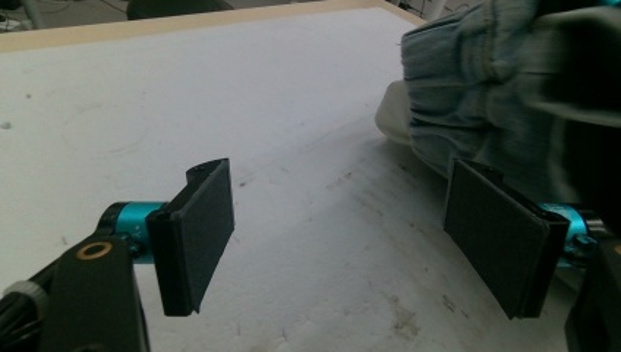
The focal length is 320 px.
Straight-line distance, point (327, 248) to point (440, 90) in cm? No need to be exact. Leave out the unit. 11
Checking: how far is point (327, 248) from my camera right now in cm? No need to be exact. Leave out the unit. 18
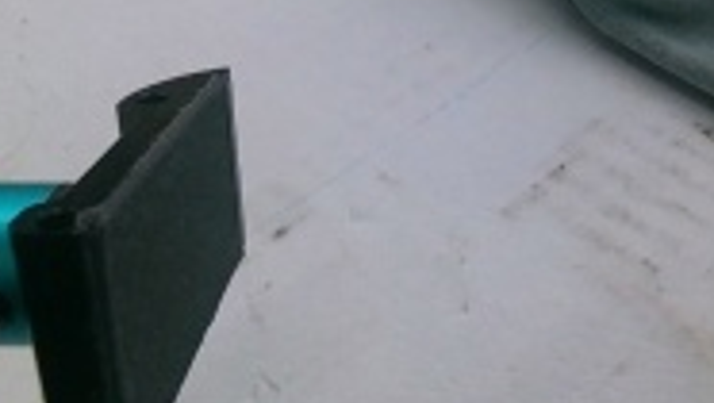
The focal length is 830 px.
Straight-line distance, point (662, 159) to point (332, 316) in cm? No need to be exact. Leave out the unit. 10
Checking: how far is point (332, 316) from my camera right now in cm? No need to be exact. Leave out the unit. 19
